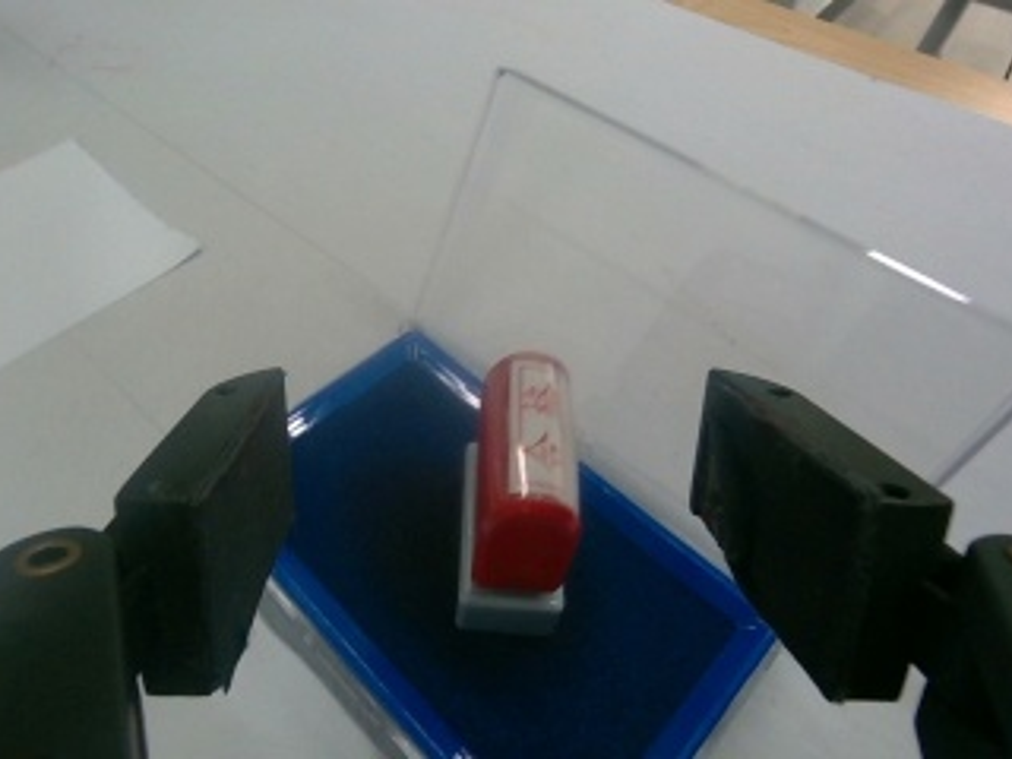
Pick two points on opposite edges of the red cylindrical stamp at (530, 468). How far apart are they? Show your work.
Actual size ≈ 5.1 cm
Opposite edges: (524, 590), (537, 357)
Size in pixels = √((537 - 524)² + (590 - 357)²) = 233 px
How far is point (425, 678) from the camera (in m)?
0.157
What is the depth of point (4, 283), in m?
0.254
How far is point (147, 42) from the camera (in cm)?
37.3
